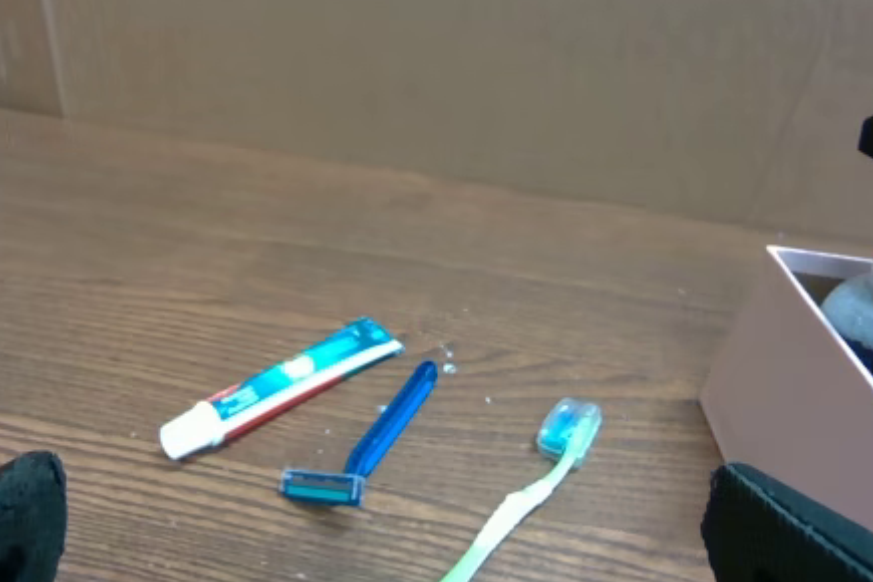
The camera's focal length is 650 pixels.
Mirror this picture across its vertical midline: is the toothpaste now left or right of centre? right
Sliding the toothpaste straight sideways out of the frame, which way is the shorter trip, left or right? left
